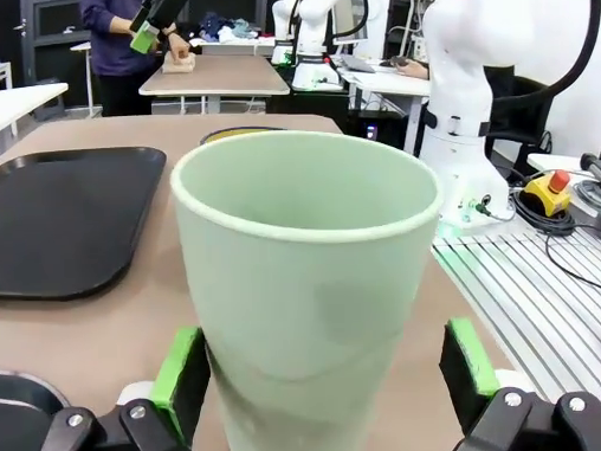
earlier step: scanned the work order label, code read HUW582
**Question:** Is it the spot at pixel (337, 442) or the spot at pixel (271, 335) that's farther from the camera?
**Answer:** The spot at pixel (337, 442).

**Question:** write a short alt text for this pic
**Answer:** a robot gripper reaches around a pale green cup on a table in a lab, with white robot arms in the background.

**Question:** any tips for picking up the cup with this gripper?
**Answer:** close the fingers gently around its sides and keep it upright, since it's open at the top.

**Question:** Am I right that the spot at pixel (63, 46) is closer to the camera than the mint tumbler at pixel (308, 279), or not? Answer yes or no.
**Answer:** No.

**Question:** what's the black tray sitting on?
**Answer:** the brown tabletop

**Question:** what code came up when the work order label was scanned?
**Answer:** the work order label read HUW582.

